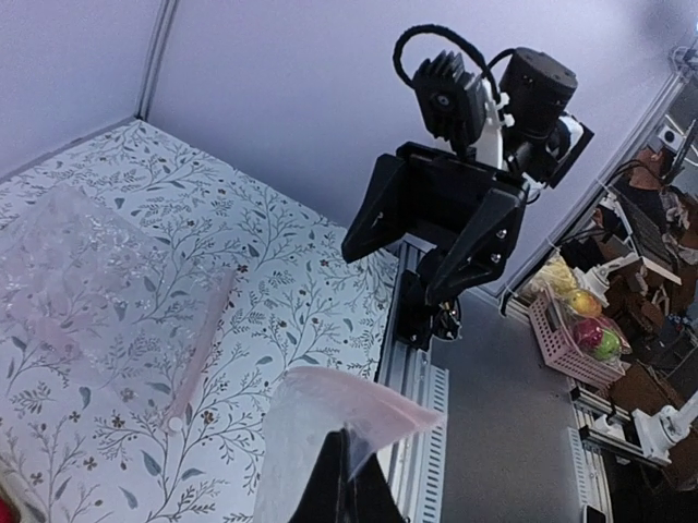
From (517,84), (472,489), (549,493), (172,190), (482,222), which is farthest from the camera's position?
(172,190)

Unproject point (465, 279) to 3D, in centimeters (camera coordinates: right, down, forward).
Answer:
(7.3, 1.4, 21.8)

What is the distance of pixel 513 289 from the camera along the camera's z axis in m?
0.86

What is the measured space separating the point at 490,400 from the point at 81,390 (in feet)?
2.05

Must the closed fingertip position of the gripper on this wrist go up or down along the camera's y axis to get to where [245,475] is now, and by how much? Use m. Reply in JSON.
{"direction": "down", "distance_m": 0.186}

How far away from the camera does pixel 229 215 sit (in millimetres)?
661

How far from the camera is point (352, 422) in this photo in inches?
3.62

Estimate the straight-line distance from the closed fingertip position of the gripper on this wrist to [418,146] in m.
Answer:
0.22

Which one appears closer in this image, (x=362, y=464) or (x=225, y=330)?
(x=362, y=464)

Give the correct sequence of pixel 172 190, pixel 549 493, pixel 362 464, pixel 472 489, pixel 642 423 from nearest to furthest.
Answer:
pixel 362 464 → pixel 472 489 → pixel 549 493 → pixel 172 190 → pixel 642 423

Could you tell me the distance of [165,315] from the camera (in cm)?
44.9

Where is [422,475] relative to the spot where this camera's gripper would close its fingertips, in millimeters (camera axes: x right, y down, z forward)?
(103, 243, 341)

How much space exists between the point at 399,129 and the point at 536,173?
45.2cm

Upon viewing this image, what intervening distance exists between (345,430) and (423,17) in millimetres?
722

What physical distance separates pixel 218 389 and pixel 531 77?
0.45m

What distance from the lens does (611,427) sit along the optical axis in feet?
2.25

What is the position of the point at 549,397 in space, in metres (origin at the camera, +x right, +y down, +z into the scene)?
(0.438, 0.302, 0.679)

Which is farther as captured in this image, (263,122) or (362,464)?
(263,122)

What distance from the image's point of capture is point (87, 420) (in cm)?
30.3

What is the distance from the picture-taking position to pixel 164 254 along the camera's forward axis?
520mm

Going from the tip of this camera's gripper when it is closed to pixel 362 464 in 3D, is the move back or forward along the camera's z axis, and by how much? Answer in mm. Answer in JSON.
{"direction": "back", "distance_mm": 20}

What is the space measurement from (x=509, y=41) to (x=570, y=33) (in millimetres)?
130

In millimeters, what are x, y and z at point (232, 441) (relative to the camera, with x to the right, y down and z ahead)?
(-126, 208, 370)

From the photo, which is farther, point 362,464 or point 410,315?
point 410,315

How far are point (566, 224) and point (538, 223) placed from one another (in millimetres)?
67

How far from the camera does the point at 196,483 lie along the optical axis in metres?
0.32

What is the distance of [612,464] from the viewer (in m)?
0.60
